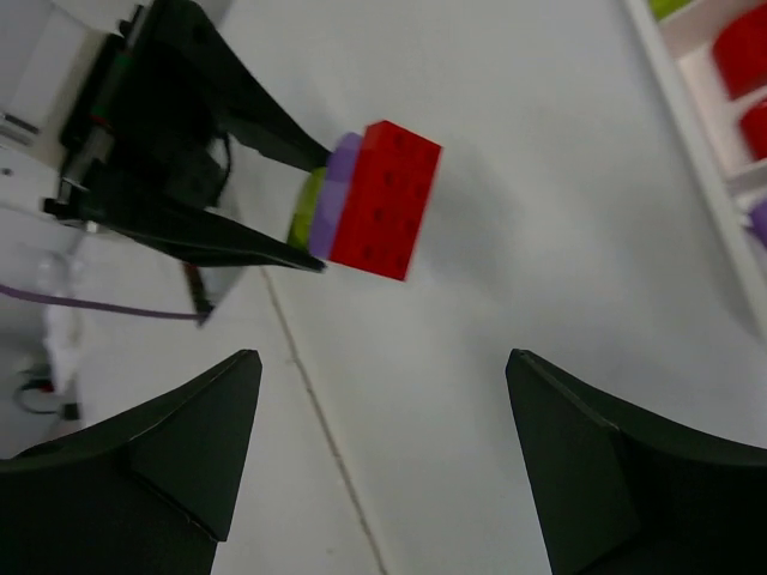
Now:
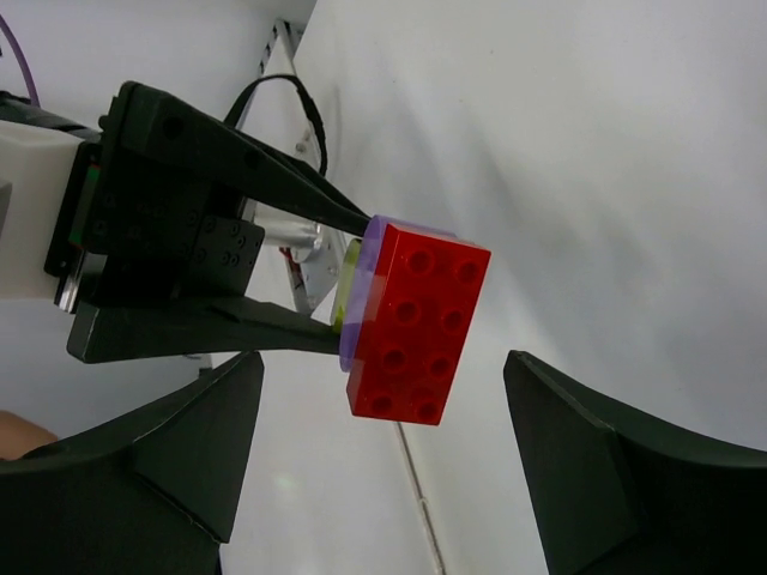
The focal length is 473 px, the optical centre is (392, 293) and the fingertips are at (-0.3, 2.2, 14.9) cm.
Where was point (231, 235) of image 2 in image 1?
[201, 162]
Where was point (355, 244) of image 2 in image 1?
[320, 170]
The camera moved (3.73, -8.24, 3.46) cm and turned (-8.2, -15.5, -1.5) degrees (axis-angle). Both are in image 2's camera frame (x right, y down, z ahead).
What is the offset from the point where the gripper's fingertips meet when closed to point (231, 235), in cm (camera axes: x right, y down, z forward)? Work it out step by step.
Match in image 1: (201, 162)
Lens distortion: small
Corrected for the turn = (201, 162) rotated by (8.2, 15.5, 1.5) degrees = (337, 94)
Disparity in y = 94 − 235 = -141 px
Pixels from centre = 94 − 293 = -199 px
Depth = (focal length × move down − pixels from centre × move ahead) / disparity = (473 × (-8.24) − (-199) × 3.46) / (-141) = (-3897.52 − (-688.54)) / (-141) = -3208.98 / (-141) = 22.8 cm
Right of the camera = (x − centre x) × depth / focal length = (231 − 392) × 22.8 / 473 = -7.8 cm
Down from the camera = (y − centre y) × depth / focal length = (235 − 293) × 22.8 / 473 = -2.8 cm
From the fingertips = (right, down, depth) − fingertips = (-7.8, -2.8, 22.8) − (-0.3, 2.2, 14.9) = (-7.5, -5.0, 7.9) cm
If I closed now, would that point be between the fingertips? no
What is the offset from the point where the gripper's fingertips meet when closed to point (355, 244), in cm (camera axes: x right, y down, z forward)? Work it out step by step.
Match in image 1: (320, 170)
Lens distortion: small
Corrected for the turn = (320, 170) rotated by (8.2, 15.5, 1.5) degrees = (453, 94)
Disparity in y = 94 − 244 = -150 px
Pixels from centre = 94 − 293 = -199 px
Depth = (focal length × move down − pixels from centre × move ahead) / disparity = (473 × (-8.24) − (-199) × 3.46) / (-150) = (-3897.52 − (-688.54)) / (-150) = -3208.98 / (-150) = 21.4 cm
Right of the camera = (x − centre x) × depth / focal length = (355 − 392) × 21.4 / 473 = -1.7 cm
Down from the camera = (y − centre y) × depth / focal length = (244 − 293) × 21.4 / 473 = -2.2 cm
From the fingertips = (right, down, depth) − fingertips = (-1.7, -2.2, 21.4) − (-0.3, 2.2, 14.9) = (-1.4, -4.4, 6.5) cm
If I closed now, would that point be between the fingertips? no
